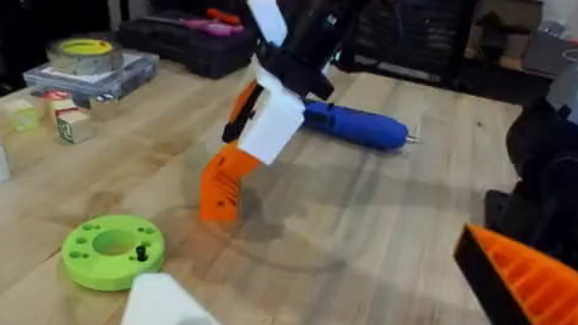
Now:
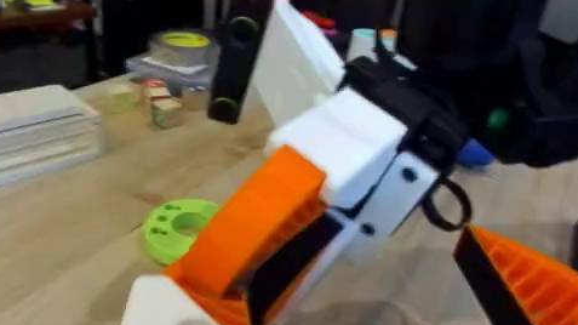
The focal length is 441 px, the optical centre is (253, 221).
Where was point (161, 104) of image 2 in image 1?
[68, 118]
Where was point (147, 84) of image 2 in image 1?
[50, 97]
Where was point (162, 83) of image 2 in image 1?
[67, 94]
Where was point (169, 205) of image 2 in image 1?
[87, 225]
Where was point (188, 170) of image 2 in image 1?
[106, 184]
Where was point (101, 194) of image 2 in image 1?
[10, 222]
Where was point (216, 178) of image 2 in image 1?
[137, 189]
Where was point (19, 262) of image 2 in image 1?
out of view
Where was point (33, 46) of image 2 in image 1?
out of view
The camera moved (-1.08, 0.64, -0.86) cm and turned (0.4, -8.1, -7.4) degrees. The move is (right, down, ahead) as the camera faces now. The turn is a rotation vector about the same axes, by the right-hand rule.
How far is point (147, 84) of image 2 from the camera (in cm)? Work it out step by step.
Match in image 1: (50, 97)
Lens distortion: small
Without the rotation = (50, 97) rotated by (-0.4, 8.1, 7.4) degrees = (138, 86)
Parallax in x = 138 − 147 = -9 px, too small to triangulate
Estimated depth ≈ 65.2 cm
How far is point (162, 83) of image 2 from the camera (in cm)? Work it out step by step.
Match in image 1: (67, 94)
Lens distortion: small
Without the rotation = (67, 94) rotated by (-0.4, 8.1, 7.4) degrees = (153, 85)
Parallax in x = 153 − 162 = -9 px, too small to triangulate
Estimated depth ≈ 66.4 cm
